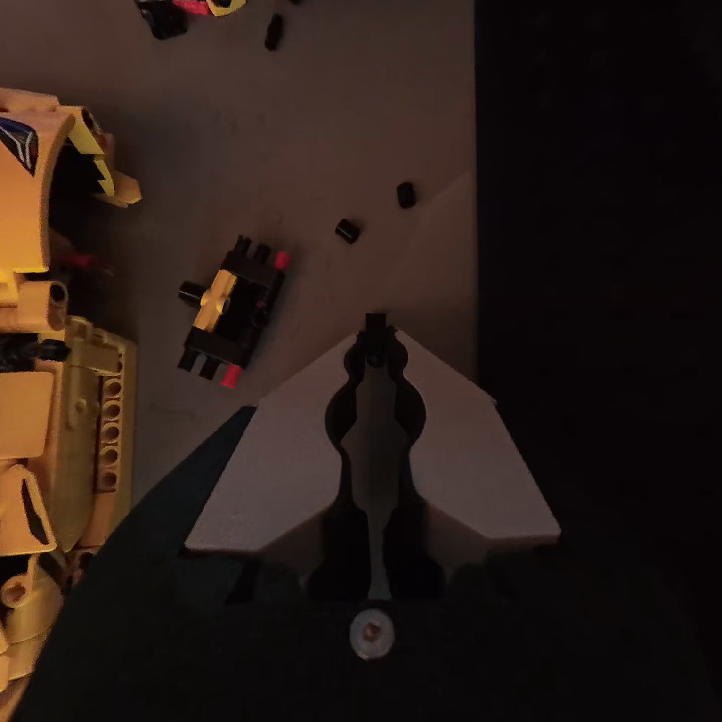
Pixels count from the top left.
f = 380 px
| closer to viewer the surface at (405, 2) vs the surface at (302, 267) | the surface at (302, 267) |
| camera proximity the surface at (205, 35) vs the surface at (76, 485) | the surface at (76, 485) |
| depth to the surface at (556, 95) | 6.3 inches |
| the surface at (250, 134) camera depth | 6.9 inches |
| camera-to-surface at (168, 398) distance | 5.9 inches |
